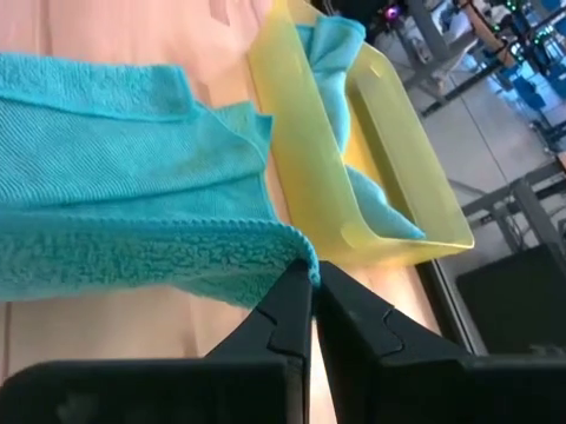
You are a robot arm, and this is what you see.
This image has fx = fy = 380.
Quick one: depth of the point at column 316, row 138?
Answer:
It's roughly 29.5 cm from the lens.
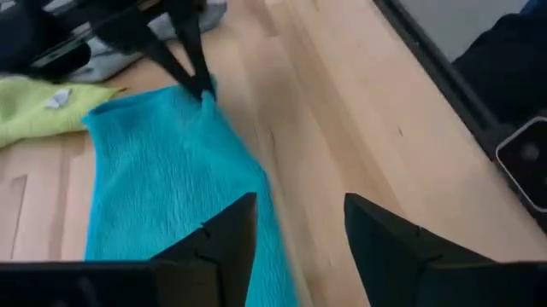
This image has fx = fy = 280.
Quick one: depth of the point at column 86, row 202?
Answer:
It's roughly 22.7 cm from the lens.
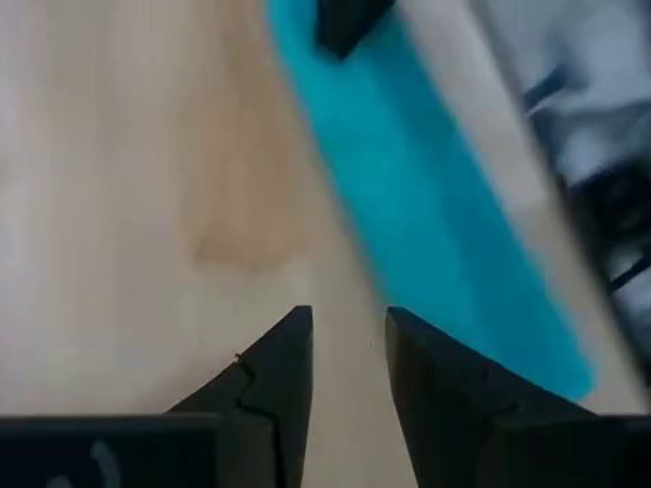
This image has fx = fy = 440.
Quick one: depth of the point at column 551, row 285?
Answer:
It's roughly 23.3 cm from the lens.
